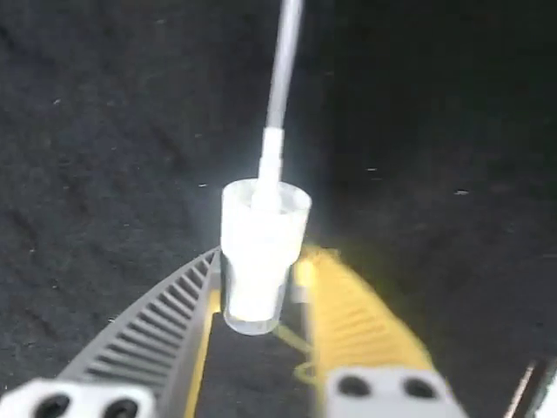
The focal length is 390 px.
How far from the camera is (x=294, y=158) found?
13.6 centimetres

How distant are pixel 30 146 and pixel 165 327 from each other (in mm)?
94

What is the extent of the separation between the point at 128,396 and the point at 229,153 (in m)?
0.086

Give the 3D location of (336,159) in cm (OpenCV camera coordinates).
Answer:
(2.3, -1.5, 13.5)

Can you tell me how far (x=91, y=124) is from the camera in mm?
139

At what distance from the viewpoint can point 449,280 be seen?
14.7 centimetres

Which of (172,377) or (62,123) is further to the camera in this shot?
(62,123)

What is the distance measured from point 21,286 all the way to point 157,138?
3.83 inches

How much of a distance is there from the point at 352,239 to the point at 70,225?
110 mm

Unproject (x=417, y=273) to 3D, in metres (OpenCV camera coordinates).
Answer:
(0.055, 0.026, 0.148)

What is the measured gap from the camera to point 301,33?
12.2 centimetres

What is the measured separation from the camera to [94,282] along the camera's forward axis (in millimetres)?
167

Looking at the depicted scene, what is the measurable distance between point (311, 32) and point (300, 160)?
4.0 cm

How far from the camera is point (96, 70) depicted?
0.432 feet

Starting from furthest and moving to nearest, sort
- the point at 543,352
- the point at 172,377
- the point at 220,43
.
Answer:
the point at 543,352, the point at 220,43, the point at 172,377

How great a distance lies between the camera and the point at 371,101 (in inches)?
5.01

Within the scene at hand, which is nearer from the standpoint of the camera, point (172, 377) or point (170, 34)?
point (172, 377)

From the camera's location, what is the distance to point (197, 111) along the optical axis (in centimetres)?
13.3

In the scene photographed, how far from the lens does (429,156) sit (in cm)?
13.2

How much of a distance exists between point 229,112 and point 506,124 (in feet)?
0.290

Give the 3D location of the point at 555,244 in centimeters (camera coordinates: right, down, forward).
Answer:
(9.9, 1.4, 13.7)

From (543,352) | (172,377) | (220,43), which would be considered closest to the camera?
(172,377)
